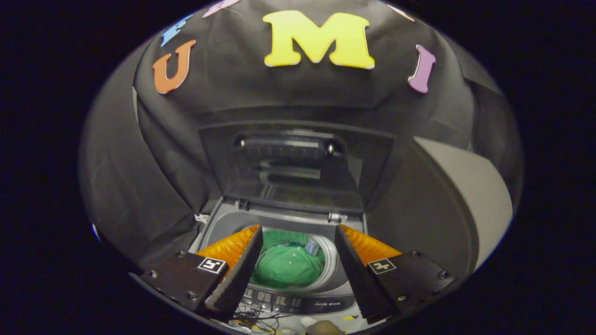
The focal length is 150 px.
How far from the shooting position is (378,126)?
0.545 metres

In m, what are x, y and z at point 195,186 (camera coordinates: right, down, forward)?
(-0.745, 0.106, 0.887)

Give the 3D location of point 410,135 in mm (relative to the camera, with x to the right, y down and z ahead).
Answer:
(508, -205, 556)

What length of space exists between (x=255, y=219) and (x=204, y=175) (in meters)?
0.714

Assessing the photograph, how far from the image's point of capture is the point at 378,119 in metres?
0.520

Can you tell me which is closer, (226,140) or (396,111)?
(226,140)

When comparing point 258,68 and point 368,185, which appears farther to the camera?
point 258,68

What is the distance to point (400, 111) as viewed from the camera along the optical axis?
0.485 meters

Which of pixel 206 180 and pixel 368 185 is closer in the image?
pixel 368 185

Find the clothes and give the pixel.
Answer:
(286, 265)

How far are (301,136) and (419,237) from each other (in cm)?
26.8

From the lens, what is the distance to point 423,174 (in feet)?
0.619

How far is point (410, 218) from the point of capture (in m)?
0.205

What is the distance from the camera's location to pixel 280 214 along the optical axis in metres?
0.361

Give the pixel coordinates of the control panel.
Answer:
(289, 302)

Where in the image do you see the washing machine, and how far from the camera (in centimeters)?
[223,223], 34.0 centimeters

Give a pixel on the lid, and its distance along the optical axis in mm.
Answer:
[298,162], 269 mm

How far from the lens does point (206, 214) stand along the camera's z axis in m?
1.044

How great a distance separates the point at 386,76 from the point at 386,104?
13.7 centimetres

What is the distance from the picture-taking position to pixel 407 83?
0.381 metres

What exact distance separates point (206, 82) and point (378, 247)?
0.714 m
